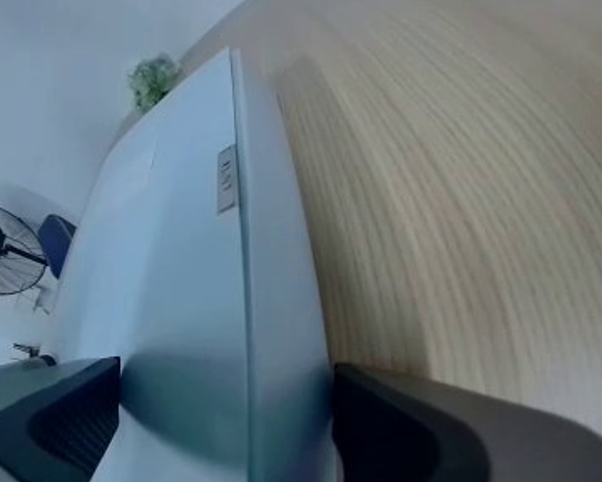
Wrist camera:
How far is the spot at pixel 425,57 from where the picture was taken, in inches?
6.5

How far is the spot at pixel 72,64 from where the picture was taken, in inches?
19.9

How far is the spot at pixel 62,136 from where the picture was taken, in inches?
27.6

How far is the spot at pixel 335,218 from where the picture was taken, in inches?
6.2

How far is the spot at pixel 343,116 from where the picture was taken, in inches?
7.3

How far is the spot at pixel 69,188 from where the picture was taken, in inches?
37.0

